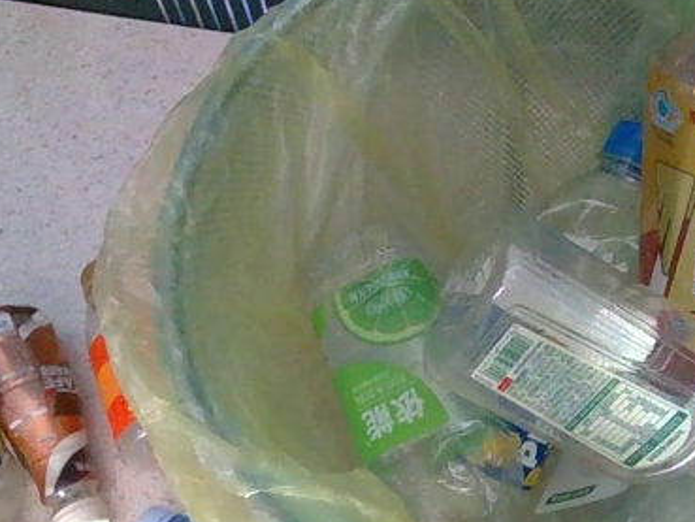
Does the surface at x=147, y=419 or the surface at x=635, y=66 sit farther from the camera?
That's the surface at x=635, y=66.
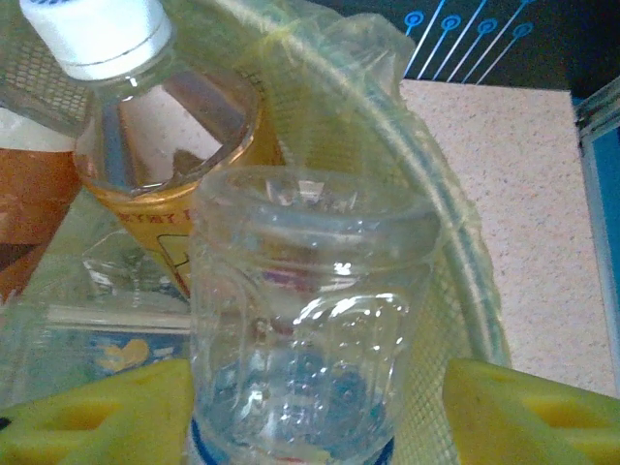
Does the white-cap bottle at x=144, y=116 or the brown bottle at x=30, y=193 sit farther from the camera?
That's the brown bottle.
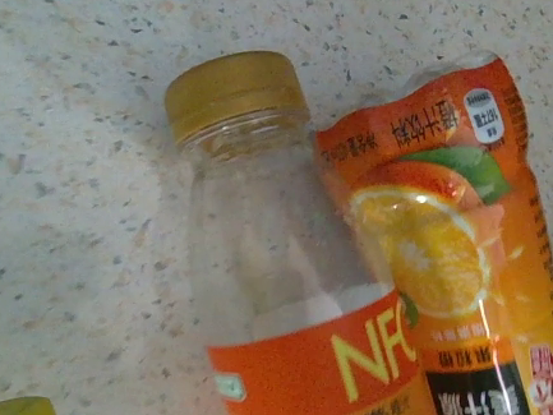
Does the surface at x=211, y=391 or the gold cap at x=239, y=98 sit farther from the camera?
That's the surface at x=211, y=391.
